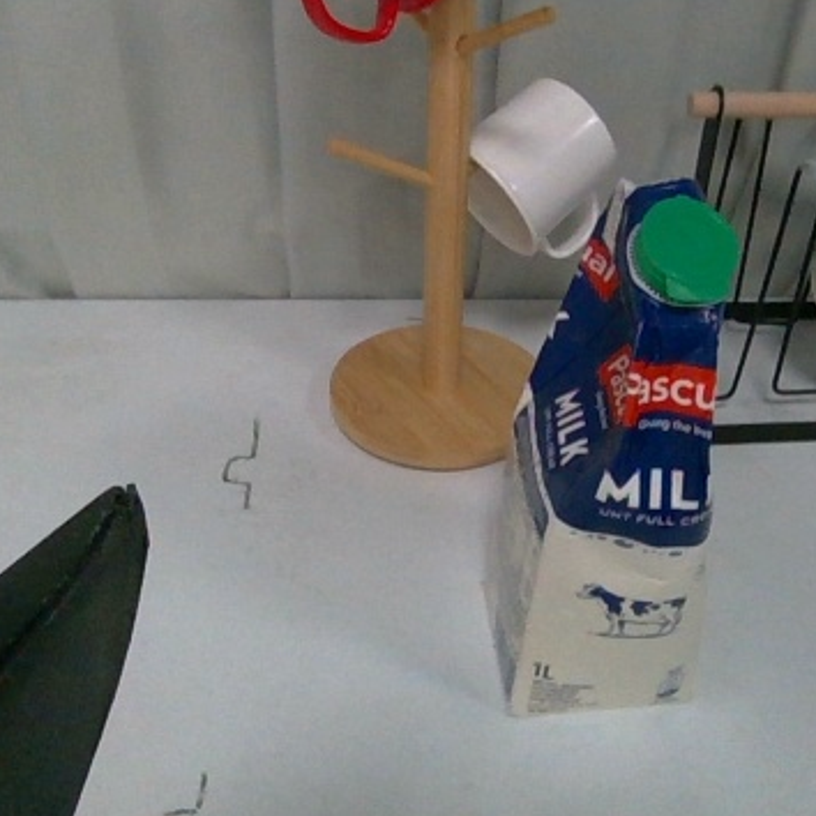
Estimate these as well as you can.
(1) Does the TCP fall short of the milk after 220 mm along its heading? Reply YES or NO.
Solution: NO
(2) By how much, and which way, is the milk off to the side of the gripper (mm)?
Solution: 51 to the right
